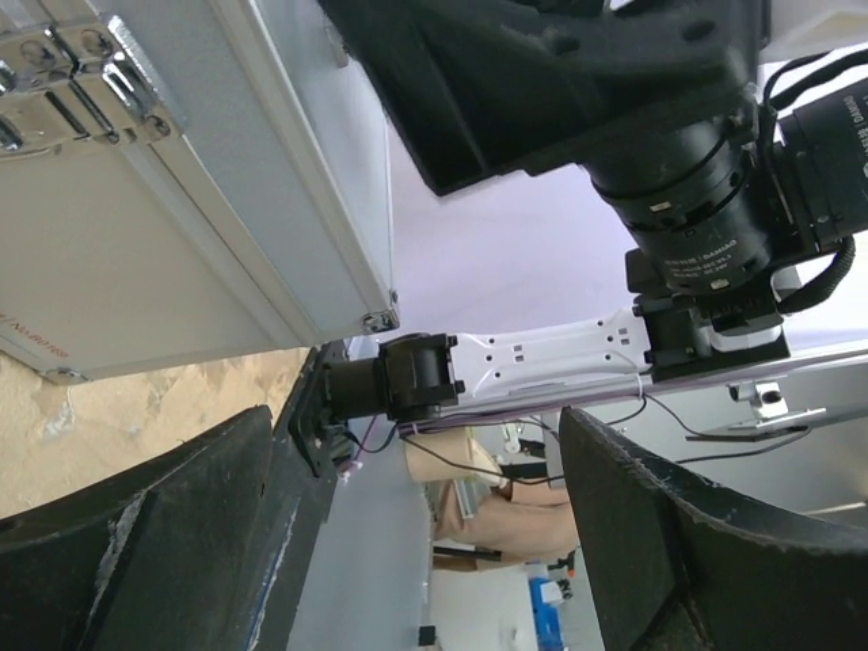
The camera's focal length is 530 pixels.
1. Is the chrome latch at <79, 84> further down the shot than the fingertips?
No.
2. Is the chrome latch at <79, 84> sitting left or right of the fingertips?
I'm going with left.
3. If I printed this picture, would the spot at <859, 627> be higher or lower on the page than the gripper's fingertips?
In the picture, the spot at <859, 627> appears lower than the gripper's fingertips.
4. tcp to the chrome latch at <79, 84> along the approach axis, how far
4.8 cm in the pointing direction.
